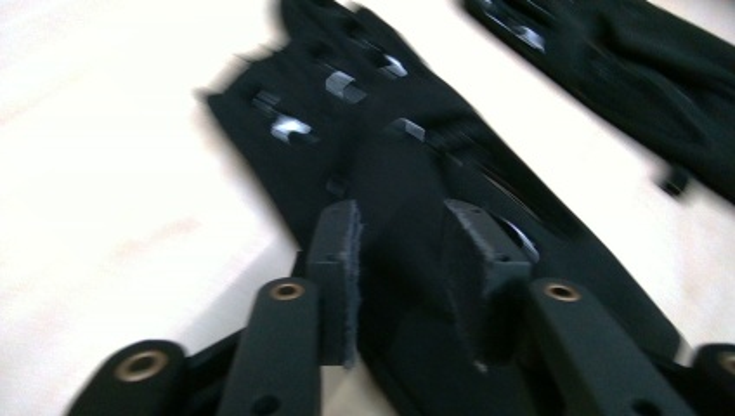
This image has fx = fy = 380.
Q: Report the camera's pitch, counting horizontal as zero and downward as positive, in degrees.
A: 63°
